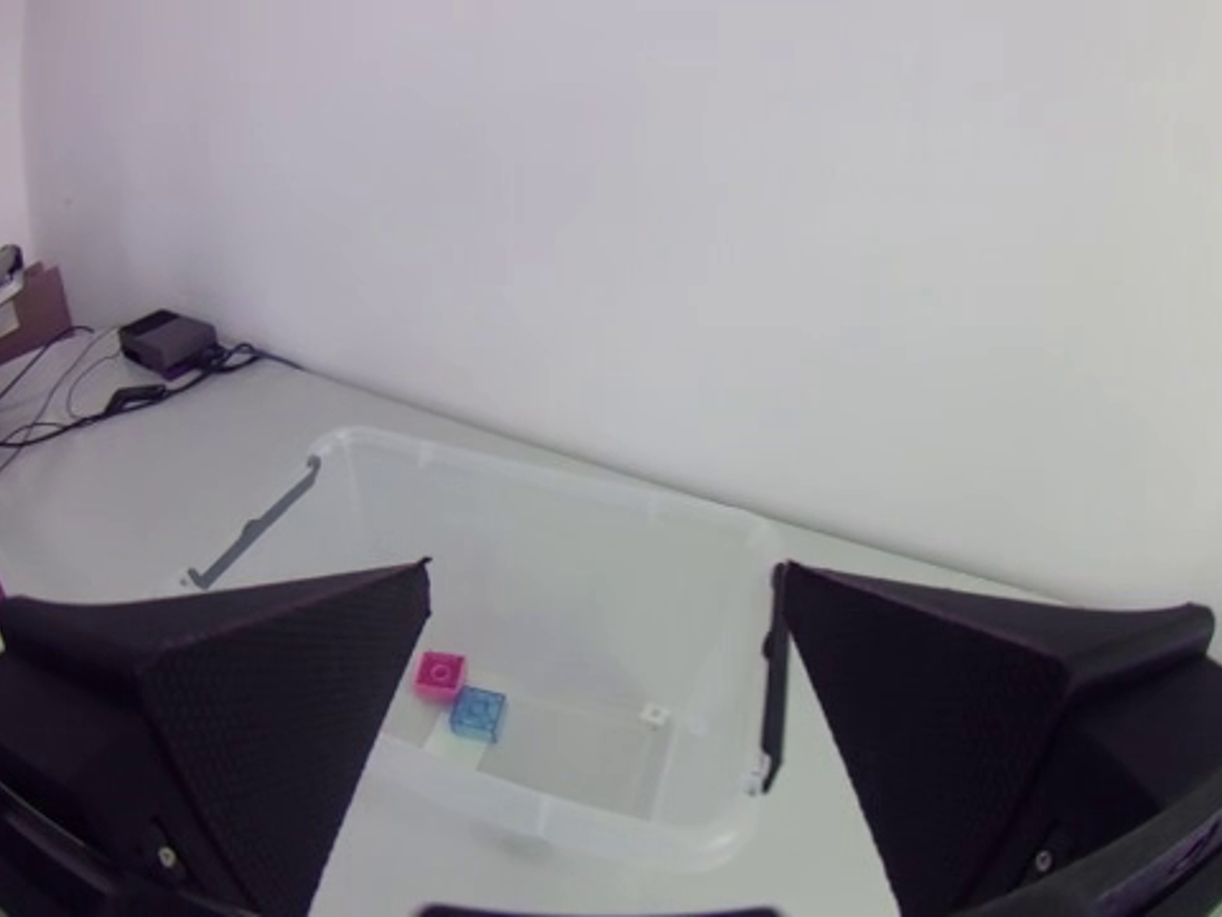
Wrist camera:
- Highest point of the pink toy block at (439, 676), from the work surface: 2.5 cm
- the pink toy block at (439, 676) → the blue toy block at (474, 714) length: 3.8 cm
